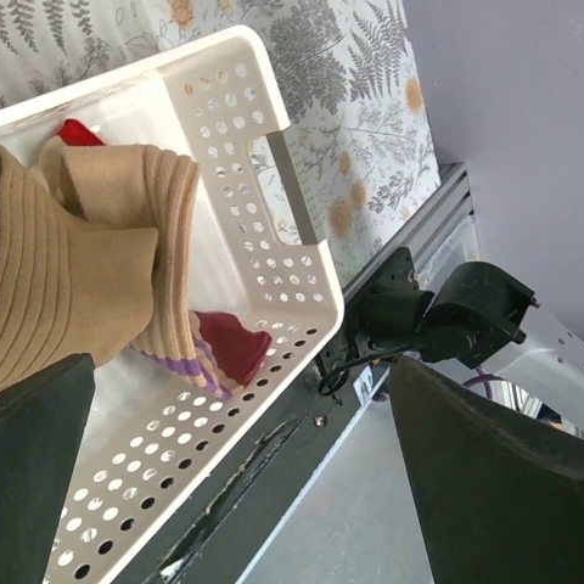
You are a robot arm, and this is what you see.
the perforated basket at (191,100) horizontal side vs hand:
Left.
the brown sock at (69,303) L/R of the fingertips:
Left.
end effector approach distance the brown sock at (69,303):
6 cm.
the perforated basket depth:
35 cm.
